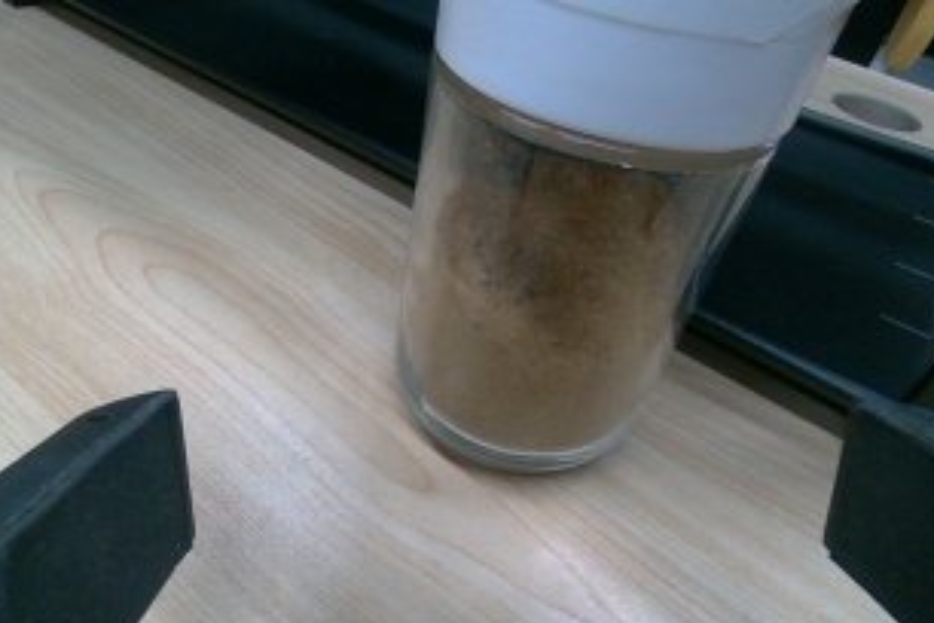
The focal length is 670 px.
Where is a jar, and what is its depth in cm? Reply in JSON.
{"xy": [581, 200], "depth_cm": 8.3}
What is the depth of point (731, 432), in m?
0.141
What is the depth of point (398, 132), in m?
0.192
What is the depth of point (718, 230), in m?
0.091
